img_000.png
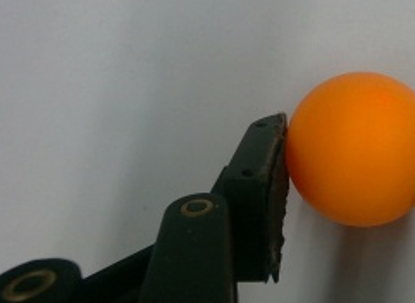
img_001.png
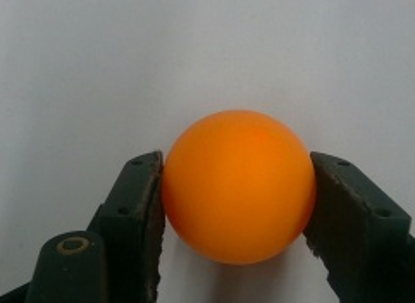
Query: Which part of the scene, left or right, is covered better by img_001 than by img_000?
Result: Right
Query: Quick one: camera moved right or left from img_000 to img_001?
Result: Right
